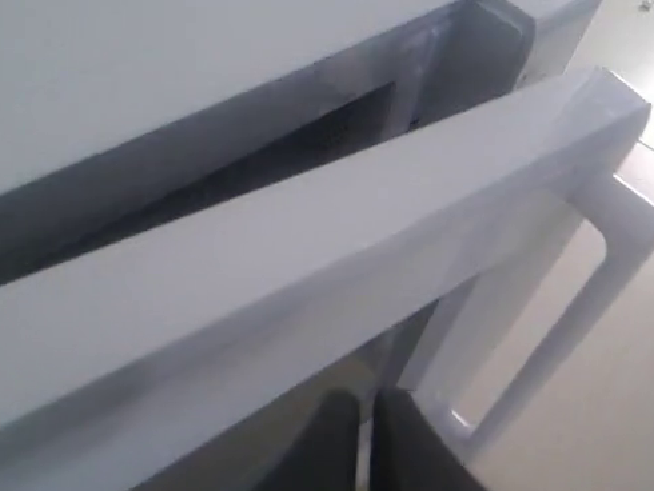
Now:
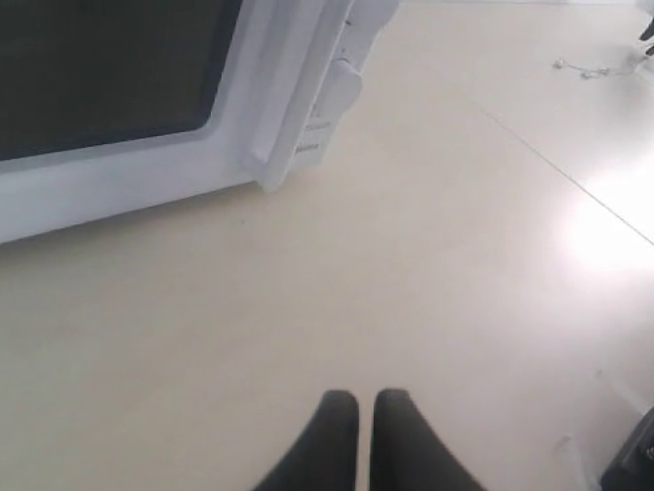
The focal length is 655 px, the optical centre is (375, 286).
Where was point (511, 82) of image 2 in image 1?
[605, 51]
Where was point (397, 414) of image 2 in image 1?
on the gripper
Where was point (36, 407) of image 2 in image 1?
out of view
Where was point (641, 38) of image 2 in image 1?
out of view
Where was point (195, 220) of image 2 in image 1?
hidden
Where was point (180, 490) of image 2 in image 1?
out of view
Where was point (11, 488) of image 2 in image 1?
out of view
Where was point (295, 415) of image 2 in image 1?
out of view
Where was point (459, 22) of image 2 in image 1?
out of view
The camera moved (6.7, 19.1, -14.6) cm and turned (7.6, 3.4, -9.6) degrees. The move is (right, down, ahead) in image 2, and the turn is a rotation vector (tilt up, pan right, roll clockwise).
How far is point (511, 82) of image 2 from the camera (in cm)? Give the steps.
Same point in image 1: (605, 51)
Lens distortion: small
Without the rotation = (605, 51) rotated by (-7.6, -3.4, 9.6) degrees = (582, 184)
Disparity in y = 184 - 82 = 102 px
Pixels from centre = 184 - 286 = -102 px
Depth = (focal length * move down - pixels from centre * move ahead) / disparity = (655 * 19.1 - (-102) * (-14.6)) / 102 = (12510.5 - 1489.2) / 102 = 11021.3 / 102 = 108.1 cm
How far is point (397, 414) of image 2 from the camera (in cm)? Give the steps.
Same point in image 1: it moves with the camera, so can't triangulate
Depth by eye ≈ 10.7 cm
